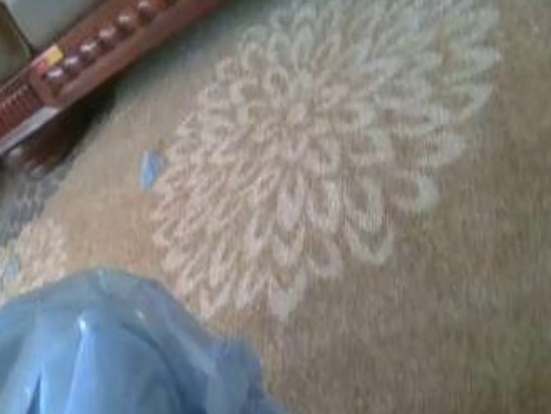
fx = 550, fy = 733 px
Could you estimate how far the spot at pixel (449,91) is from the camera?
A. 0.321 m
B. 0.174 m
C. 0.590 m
C
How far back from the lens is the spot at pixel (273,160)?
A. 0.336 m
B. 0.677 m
B
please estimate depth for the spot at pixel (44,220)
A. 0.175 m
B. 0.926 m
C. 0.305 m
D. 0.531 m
B
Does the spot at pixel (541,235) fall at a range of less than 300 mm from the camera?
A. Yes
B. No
B
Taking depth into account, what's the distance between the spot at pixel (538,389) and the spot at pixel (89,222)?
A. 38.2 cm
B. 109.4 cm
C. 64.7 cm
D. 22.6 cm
C
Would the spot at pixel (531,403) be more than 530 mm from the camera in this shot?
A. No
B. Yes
A
